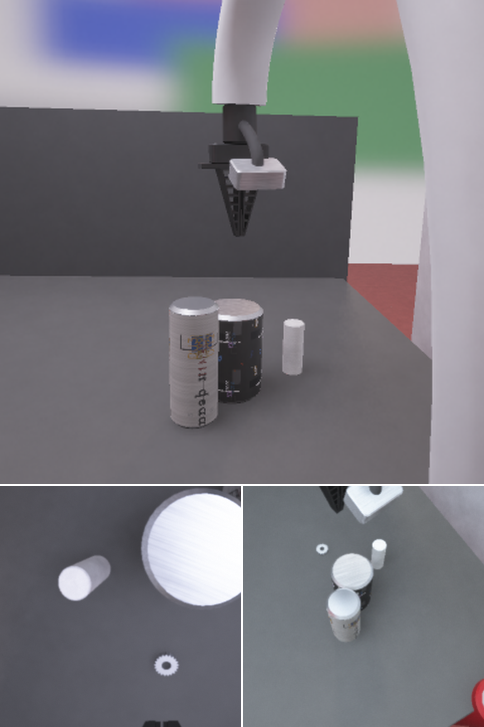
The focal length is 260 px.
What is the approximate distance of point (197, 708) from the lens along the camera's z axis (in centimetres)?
30.0

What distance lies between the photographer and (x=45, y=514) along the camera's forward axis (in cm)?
25.9

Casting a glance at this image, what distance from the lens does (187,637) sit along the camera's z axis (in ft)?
0.90

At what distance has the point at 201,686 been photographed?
0.948 ft

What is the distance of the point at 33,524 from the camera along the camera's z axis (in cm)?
26.5

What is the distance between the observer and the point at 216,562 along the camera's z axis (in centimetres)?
13.9

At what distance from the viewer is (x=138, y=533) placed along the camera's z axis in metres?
0.25

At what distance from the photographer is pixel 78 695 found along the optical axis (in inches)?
12.78
